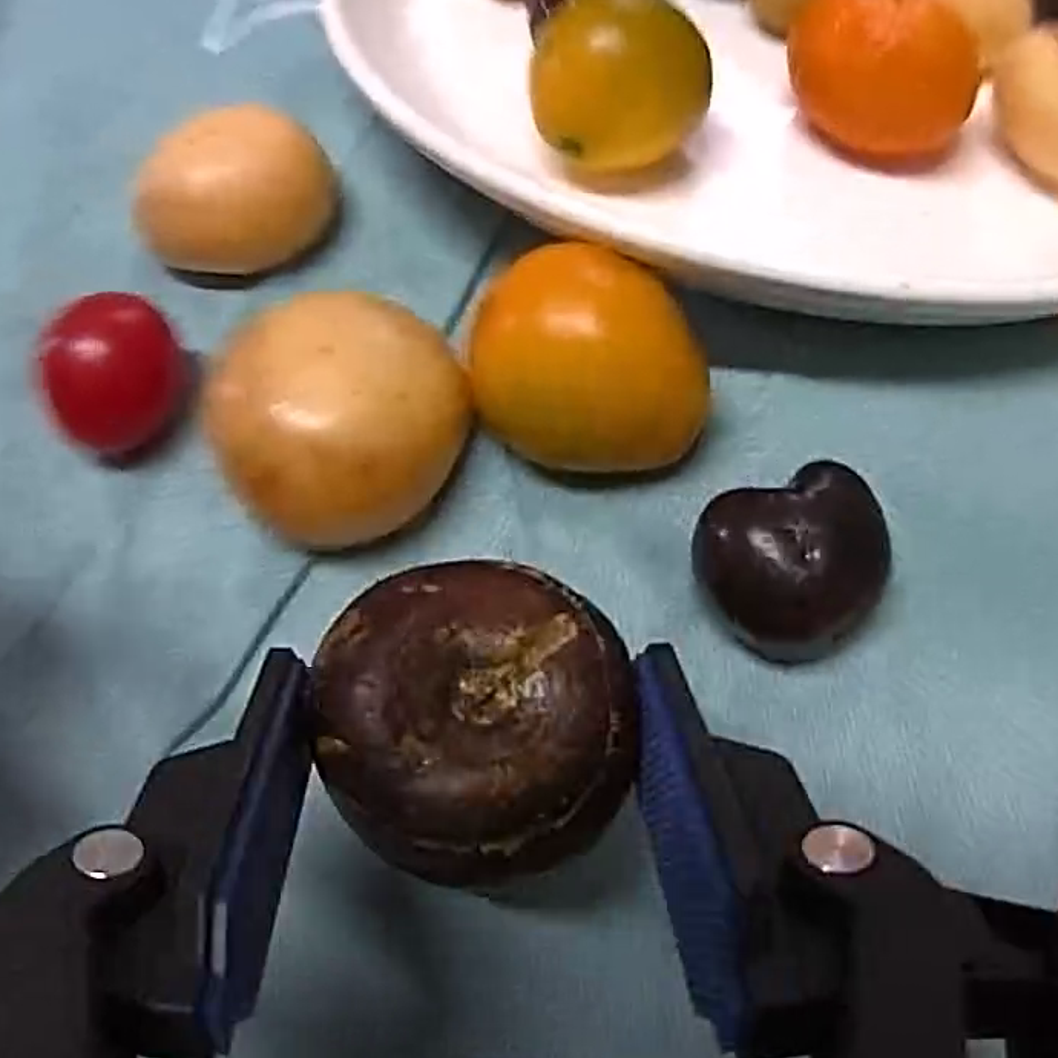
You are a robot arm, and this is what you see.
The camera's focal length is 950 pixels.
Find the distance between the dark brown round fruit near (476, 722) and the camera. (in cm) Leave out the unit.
10.6
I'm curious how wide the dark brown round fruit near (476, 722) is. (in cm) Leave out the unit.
3.8
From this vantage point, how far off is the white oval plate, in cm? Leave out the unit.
19.1
